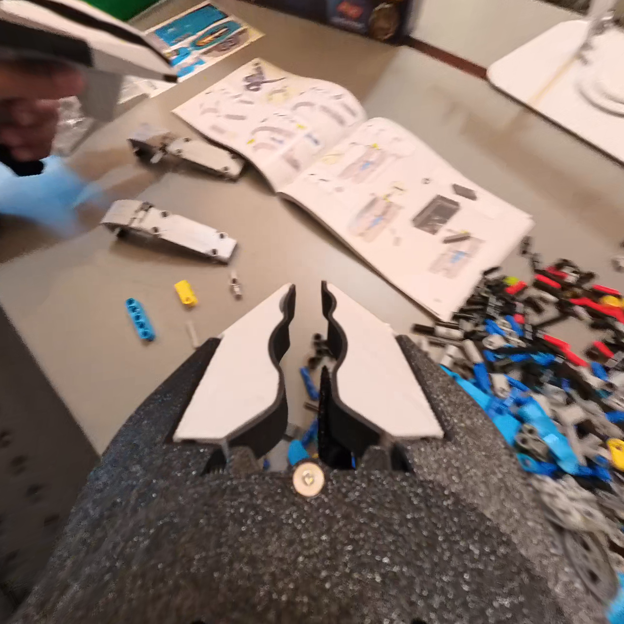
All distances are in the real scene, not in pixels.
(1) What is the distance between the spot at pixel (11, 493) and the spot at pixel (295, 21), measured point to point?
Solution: 55.2 cm
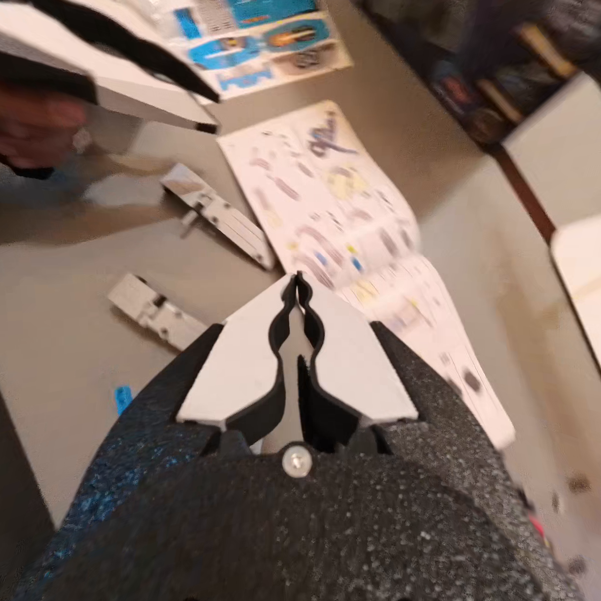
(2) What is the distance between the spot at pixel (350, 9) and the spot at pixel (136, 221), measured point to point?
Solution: 32.9 cm
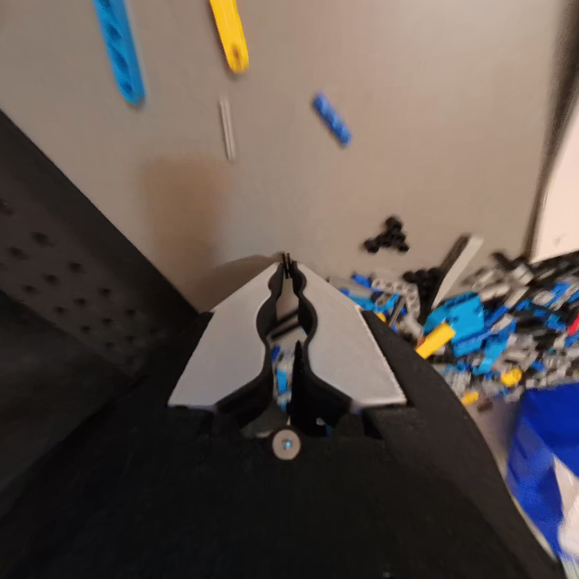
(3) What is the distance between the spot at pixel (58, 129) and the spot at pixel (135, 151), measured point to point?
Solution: 3.6 cm
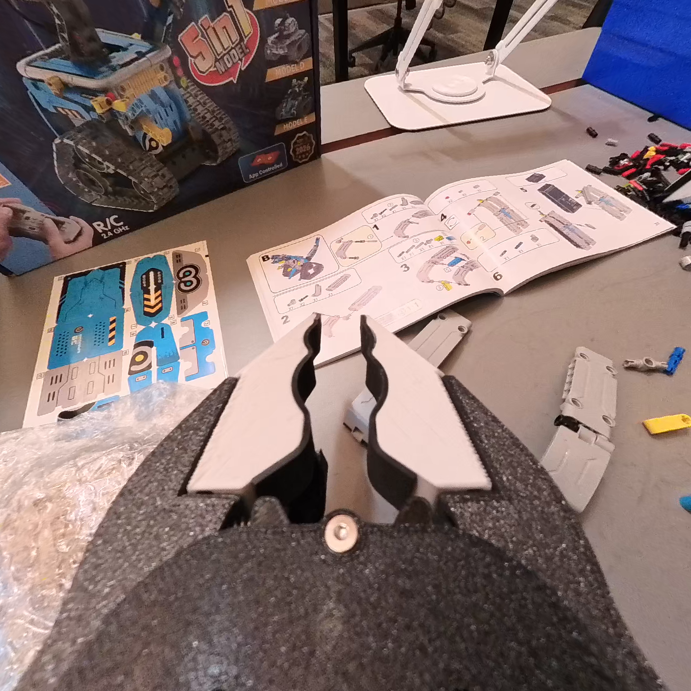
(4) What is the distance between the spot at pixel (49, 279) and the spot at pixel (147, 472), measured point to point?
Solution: 29.6 cm
